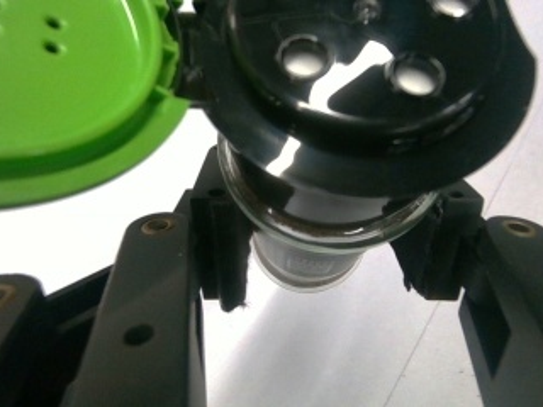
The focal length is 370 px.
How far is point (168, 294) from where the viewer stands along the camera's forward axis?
2.45 inches

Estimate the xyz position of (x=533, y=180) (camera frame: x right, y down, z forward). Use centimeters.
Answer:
(16.2, -1.4, 21.6)

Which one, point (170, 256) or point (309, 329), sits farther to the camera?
point (309, 329)

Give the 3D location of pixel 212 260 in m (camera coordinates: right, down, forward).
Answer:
(-0.014, 0.014, 0.092)

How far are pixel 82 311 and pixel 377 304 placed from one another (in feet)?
0.500

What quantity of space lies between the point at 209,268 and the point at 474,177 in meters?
0.189

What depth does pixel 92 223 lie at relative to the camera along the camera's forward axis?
211mm

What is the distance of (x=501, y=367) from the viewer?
0.203ft

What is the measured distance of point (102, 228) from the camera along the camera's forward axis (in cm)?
21.0

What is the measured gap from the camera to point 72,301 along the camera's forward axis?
0.075 metres

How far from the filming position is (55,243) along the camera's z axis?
20.7 centimetres

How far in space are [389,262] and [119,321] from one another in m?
0.168

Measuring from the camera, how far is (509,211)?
0.209 metres

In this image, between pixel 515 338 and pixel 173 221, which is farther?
pixel 173 221

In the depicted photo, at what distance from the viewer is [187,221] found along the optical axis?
8.4 centimetres

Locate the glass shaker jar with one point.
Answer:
[316,229]

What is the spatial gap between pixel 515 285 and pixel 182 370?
0.182 ft

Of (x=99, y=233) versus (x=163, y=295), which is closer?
(x=163, y=295)

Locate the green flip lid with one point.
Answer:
(43, 94)
